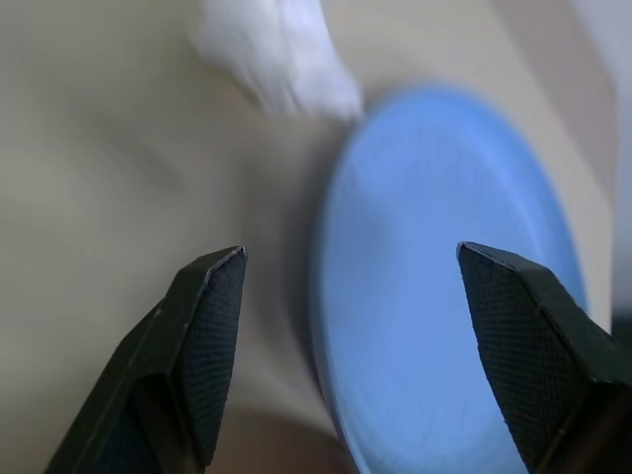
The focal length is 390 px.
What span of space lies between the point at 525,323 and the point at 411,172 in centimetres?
13.0

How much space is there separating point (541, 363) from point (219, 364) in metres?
0.059

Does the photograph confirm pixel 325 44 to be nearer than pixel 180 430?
No

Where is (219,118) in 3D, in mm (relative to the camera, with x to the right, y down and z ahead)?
(-33, -42, 139)

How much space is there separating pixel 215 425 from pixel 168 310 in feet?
0.082

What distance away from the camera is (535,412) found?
0.222ft

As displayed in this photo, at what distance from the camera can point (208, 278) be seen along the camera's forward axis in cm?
7.6

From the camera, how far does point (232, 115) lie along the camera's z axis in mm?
142

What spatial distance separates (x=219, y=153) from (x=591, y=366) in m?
0.118

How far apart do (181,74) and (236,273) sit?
0.264ft

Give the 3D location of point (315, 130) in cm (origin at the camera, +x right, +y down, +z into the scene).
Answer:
(0.2, -4.4, 16.3)

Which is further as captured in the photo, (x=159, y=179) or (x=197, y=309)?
(x=159, y=179)

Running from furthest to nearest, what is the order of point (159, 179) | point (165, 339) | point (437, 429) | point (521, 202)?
point (521, 202) > point (437, 429) > point (159, 179) > point (165, 339)

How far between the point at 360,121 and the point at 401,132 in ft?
0.081

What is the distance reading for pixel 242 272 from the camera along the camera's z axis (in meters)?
0.099

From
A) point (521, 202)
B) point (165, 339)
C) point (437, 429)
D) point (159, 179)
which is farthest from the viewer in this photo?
point (521, 202)

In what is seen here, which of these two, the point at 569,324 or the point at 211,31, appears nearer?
the point at 569,324

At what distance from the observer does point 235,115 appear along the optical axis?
143 millimetres

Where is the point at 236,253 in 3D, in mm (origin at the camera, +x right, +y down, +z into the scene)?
(-18, 4, 94)

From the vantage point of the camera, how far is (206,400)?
7.0cm

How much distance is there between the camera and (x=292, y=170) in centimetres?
15.1

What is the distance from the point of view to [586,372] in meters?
0.057

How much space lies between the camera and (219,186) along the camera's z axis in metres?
0.133
